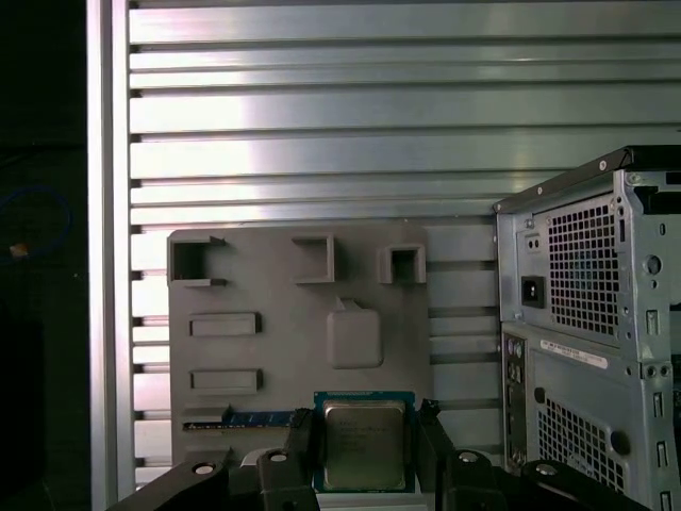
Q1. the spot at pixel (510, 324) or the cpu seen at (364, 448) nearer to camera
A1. the cpu seen at (364, 448)

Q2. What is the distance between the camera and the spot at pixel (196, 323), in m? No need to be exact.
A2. 0.35 m

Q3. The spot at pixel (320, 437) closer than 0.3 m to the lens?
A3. yes

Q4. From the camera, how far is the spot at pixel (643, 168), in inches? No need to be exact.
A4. 8 in

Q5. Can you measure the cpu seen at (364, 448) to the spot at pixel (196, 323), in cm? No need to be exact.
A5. 23 cm

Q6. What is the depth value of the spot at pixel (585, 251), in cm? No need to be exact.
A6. 26 cm

